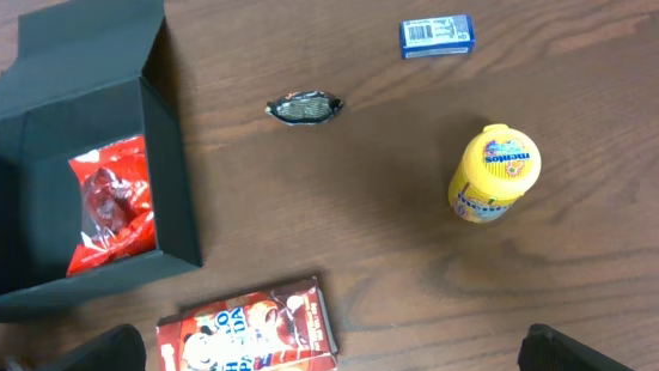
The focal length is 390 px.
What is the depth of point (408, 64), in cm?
43.6
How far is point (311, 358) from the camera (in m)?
0.31
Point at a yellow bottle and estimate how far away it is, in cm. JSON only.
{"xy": [499, 168], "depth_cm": 29.0}
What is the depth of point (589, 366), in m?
0.07
